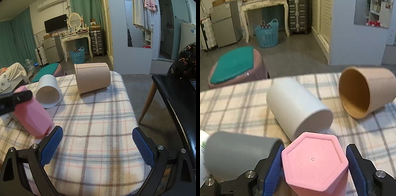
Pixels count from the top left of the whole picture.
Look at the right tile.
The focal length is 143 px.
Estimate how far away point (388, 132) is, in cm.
22.9
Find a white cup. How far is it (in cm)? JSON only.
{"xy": [296, 109], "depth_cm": 17.8}
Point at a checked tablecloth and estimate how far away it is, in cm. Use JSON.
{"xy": [378, 137], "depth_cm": 22.3}
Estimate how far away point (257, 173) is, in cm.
7.7
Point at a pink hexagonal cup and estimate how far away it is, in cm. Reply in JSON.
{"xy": [316, 172], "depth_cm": 9.8}
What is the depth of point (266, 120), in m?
0.248
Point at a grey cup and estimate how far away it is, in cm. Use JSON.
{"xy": [238, 156], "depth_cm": 13.1}
